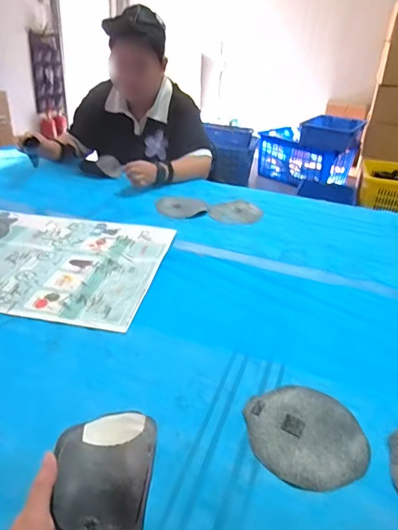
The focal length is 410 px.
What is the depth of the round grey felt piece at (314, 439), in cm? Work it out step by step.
Opposite edges: (248, 440), (367, 441)
Actual span ~ 15.4 cm
Span in pixels = sqrt((367 - 248)**2 + (441 - 440)**2) = 119 px
Distance = focal length * actual span / span in pixels = 410 * 15.4 / 119 = 53.1 cm
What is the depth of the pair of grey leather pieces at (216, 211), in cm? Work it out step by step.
Opposite edges: (155, 207), (263, 213)
Actual span ~ 30.5 cm
Span in pixels = sqrt((263 - 155)**2 + (213 - 207)**2) = 108 px
Distance = focal length * actual span / span in pixels = 410 * 30.5 / 108 = 115.8 cm
